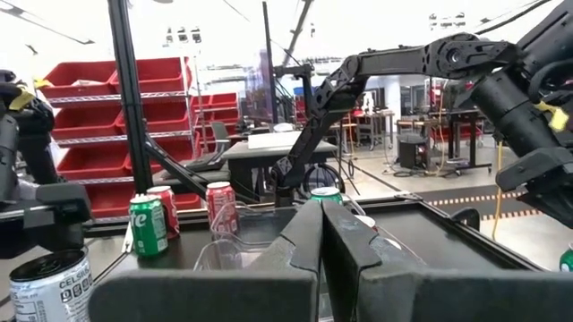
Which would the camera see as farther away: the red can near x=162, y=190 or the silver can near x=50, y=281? the red can
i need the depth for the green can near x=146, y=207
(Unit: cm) 61.3 centimetres
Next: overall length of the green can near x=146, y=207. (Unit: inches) 5.2 inches
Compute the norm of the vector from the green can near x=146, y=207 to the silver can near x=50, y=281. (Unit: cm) 37.9 centimetres
